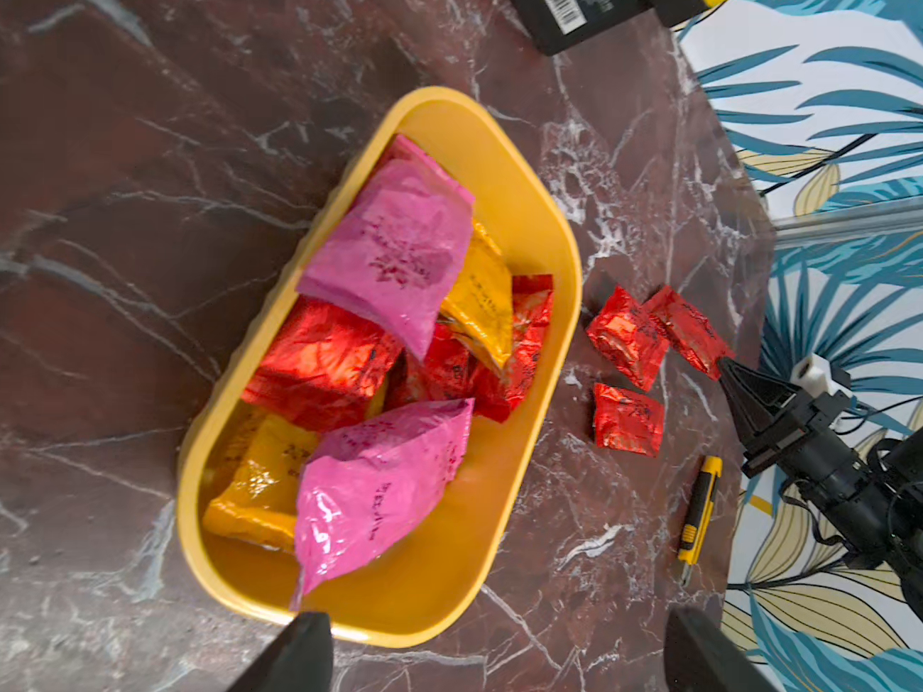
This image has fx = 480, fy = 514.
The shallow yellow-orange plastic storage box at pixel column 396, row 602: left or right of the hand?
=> Left
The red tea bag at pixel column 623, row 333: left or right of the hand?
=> Right
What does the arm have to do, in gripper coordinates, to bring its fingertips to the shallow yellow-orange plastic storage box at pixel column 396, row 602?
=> Left: 52 millimeters, down: 130 millimeters and forward: 106 millimeters
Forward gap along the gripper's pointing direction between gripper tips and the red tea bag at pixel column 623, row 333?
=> 335 millimeters
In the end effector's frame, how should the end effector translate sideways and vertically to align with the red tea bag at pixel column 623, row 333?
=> Right: 116 millimeters and down: 87 millimeters
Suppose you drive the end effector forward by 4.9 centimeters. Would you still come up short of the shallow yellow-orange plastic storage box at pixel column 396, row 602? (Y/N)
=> Y
